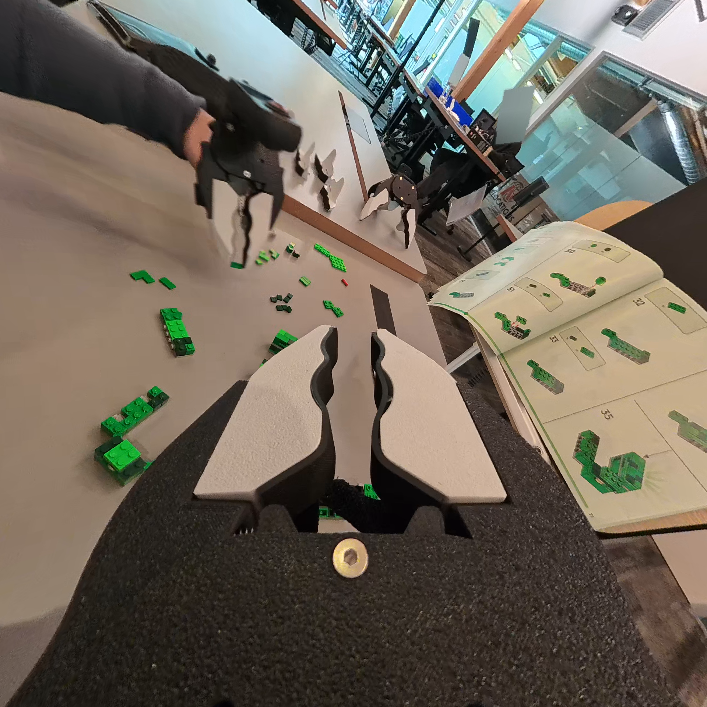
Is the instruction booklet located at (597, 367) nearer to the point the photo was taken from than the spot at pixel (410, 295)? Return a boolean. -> True
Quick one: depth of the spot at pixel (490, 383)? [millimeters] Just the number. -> 2292
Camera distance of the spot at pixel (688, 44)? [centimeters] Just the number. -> 322.9
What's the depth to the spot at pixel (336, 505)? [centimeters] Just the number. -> 30.7
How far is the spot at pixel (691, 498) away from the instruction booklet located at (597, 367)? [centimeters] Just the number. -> 12.5
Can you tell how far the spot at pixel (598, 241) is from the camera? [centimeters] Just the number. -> 33.7
